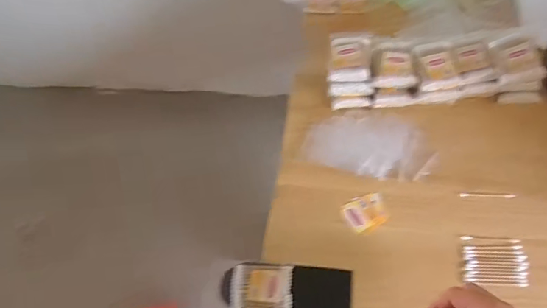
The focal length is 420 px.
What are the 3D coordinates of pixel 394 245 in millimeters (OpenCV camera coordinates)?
(159, 120, 527)

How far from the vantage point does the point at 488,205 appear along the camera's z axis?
1.770 ft

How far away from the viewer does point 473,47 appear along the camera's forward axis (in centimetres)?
60.1

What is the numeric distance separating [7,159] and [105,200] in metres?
0.322

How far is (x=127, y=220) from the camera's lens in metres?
1.691

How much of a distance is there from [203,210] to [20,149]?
664 mm

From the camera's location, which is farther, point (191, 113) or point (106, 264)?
point (191, 113)

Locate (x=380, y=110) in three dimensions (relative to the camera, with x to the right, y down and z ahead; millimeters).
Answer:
(168, -67, 639)

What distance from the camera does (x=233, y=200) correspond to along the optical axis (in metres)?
1.871

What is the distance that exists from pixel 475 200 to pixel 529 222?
78 mm

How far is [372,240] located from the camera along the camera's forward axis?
53.9 cm

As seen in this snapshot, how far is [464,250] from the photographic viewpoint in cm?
50.4

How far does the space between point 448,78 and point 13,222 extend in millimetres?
1396

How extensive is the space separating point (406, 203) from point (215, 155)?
1385mm

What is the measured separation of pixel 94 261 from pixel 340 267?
4.178 feet

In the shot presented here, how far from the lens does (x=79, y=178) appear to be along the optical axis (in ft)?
5.332

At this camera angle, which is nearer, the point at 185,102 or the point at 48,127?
the point at 48,127

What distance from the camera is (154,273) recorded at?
5.510 feet

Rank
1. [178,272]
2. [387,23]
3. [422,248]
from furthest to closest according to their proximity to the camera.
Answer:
[178,272] > [387,23] > [422,248]

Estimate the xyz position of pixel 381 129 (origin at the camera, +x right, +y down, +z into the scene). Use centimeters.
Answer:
(16.2, -3.7, 61.1)

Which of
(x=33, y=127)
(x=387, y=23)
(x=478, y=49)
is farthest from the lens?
(x=33, y=127)

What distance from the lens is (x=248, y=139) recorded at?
1884 mm

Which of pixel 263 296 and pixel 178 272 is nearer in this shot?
pixel 263 296
